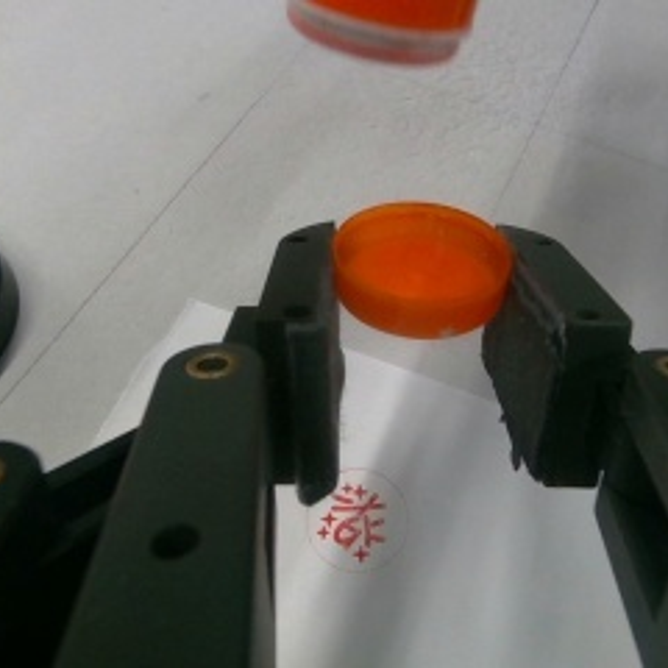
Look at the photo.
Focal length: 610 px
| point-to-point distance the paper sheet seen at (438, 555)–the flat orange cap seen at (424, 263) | 0.082m. |
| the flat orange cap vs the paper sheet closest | The flat orange cap. |
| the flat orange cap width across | 0.024m. |
